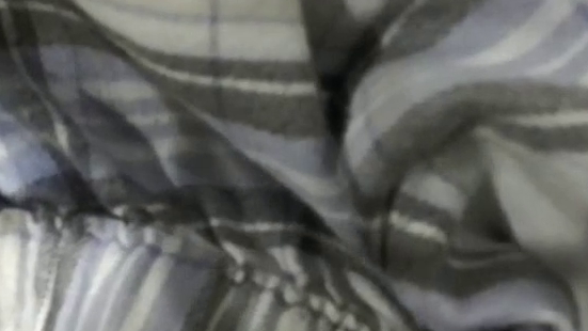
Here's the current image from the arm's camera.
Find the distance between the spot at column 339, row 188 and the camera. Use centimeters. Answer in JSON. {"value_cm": 16.2}
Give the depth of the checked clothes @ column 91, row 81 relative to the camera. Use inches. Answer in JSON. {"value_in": 7.9}
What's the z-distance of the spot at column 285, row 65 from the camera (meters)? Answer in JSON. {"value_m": 0.168}
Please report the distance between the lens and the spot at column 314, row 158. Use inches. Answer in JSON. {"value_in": 6.5}
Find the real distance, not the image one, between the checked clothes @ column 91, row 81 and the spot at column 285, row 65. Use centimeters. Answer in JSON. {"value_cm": 5.8}
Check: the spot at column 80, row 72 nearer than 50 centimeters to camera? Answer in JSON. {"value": true}
